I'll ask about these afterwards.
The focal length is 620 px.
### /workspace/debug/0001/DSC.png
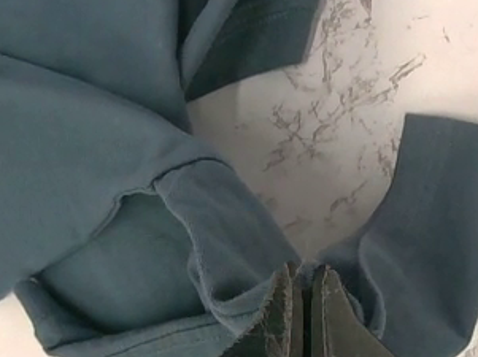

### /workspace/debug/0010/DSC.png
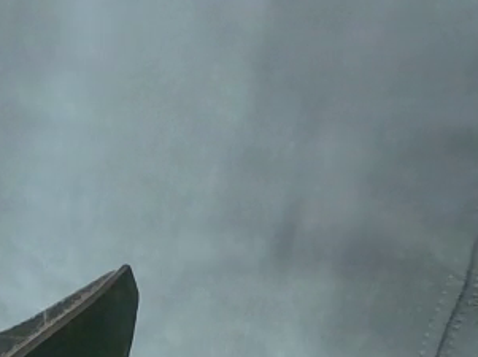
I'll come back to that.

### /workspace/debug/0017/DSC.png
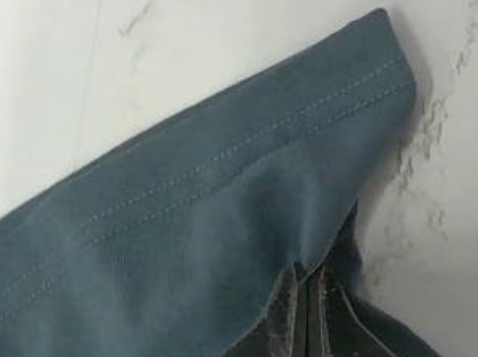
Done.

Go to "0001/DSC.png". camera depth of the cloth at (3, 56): 300 mm
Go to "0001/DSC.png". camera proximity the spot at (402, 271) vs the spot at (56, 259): the spot at (402, 271)
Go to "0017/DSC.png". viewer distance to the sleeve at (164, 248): 169 mm
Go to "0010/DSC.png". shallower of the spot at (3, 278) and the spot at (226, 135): the spot at (226, 135)
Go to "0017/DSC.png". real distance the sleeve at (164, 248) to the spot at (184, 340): 25 mm
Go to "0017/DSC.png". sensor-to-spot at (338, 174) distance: 152 mm
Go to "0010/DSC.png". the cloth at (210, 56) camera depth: 195 mm
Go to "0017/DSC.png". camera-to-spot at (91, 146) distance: 188 mm
